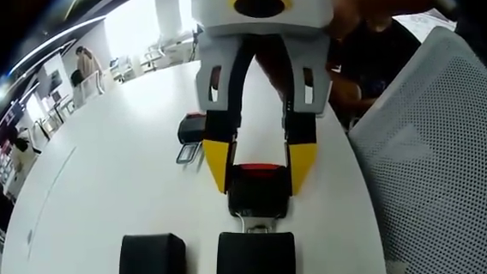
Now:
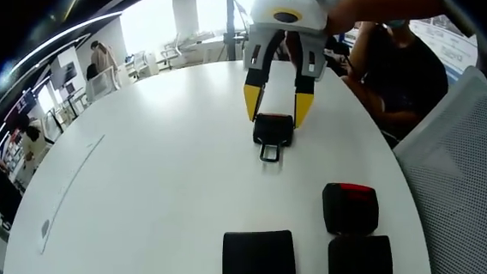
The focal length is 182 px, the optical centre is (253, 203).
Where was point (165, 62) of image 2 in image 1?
[148, 63]
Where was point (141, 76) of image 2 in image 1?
[126, 79]
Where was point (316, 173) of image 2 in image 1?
hidden
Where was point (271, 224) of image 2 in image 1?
[176, 223]
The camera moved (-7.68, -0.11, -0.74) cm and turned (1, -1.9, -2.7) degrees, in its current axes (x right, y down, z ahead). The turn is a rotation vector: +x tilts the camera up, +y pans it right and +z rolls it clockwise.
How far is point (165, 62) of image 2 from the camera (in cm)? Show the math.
Same point in image 1: (148, 63)
Lens distortion: too large to triangulate
Depth by eye ≈ 223.7 cm
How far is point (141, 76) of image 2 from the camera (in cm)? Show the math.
Same point in image 1: (126, 79)
Lens distortion: too large to triangulate
Depth by eye ≈ 224.6 cm
